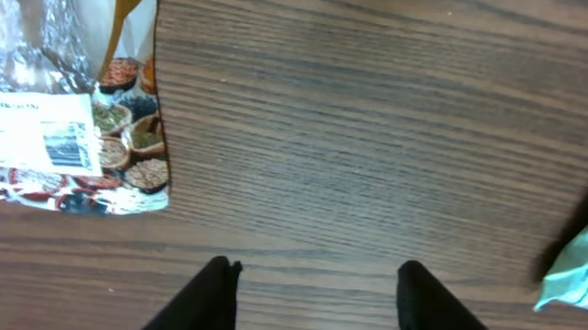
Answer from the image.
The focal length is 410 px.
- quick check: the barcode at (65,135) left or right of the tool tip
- Left, as far as I can tell.
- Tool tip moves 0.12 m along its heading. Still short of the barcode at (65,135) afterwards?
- no
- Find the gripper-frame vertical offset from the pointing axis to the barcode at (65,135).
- 0.005 m up.
